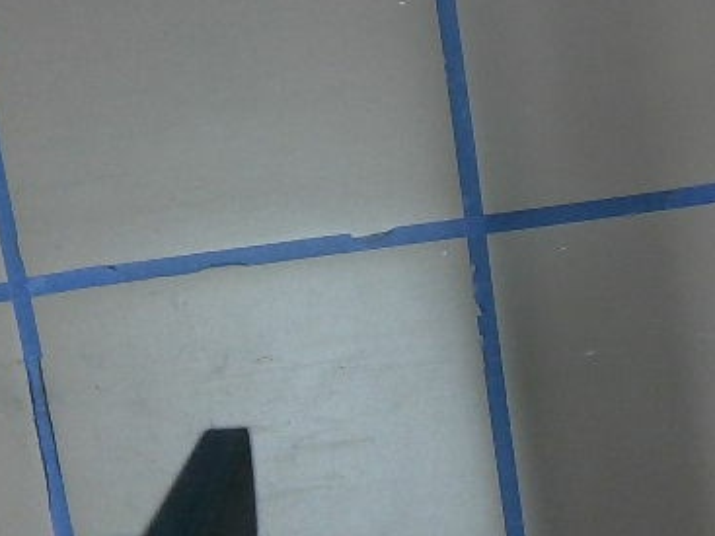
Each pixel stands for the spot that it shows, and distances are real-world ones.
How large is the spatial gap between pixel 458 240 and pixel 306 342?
3.74 inches

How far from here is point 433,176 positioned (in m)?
0.458

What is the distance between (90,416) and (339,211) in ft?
0.563

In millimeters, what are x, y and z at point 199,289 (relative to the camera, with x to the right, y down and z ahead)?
(-80, 11, 483)

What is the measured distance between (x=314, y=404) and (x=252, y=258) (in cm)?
8.3

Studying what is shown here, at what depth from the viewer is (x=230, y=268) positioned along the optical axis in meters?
0.479

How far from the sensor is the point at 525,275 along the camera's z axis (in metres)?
0.460

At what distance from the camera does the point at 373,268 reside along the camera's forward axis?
1.541 feet

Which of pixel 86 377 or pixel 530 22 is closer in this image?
pixel 530 22

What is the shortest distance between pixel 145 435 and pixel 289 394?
0.262ft

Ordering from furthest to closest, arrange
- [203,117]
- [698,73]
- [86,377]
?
[86,377] > [203,117] > [698,73]

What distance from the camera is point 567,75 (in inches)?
17.36

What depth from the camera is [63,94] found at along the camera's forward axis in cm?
47.5

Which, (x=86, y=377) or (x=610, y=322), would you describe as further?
(x=86, y=377)

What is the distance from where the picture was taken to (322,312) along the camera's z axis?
0.477 m

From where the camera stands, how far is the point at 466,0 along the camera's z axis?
1.448 feet

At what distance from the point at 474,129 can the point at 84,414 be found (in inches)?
9.95

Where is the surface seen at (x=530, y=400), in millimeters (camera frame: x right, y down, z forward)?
(90, 69, 470)

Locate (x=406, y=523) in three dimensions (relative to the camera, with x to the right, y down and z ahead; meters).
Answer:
(0.026, 0.135, 0.490)

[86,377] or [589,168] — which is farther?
[86,377]

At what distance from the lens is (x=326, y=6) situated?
1.479 feet

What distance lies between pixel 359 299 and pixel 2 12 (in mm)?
229

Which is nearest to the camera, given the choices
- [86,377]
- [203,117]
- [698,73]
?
[698,73]
